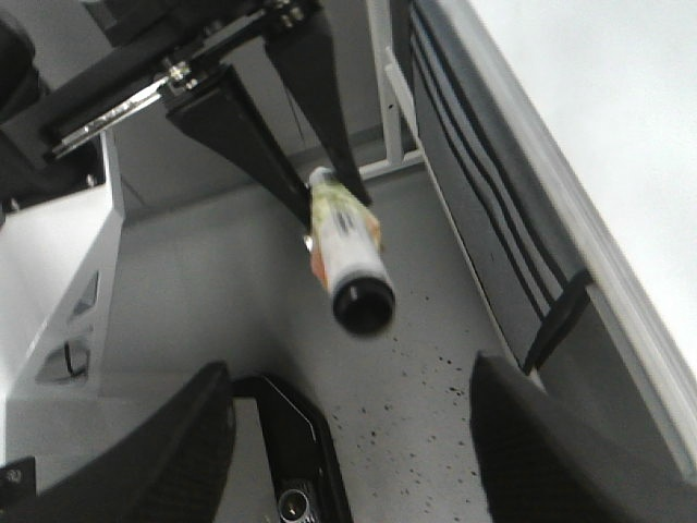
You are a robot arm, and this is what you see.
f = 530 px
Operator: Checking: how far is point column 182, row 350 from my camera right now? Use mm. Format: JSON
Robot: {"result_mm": 1174}
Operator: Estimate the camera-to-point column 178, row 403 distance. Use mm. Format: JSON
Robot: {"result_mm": 92}
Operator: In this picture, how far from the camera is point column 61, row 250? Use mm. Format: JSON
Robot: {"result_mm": 471}
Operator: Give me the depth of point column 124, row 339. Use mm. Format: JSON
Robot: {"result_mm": 1202}
